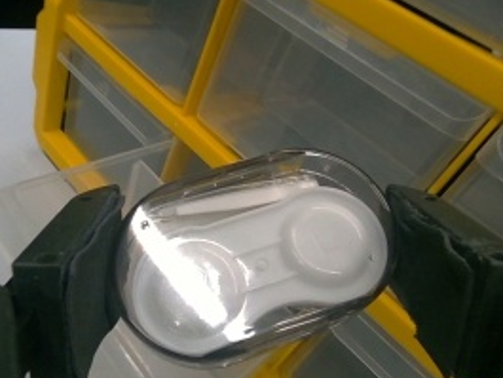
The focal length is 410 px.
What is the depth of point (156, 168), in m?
0.234
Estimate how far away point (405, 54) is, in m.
0.143
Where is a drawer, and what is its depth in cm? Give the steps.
Position in the image: (314, 88)
Endpoints: (223, 46), (436, 174)
Size in the image = sqrt((436 - 223)^2 + (174 - 46)^2) = 249 px
Physical size ≈ 11.1 cm
Distance from the camera = focal length * physical size / size in the image = 410 * 11.1 / 249 = 18.3 cm
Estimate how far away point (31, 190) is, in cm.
17.5
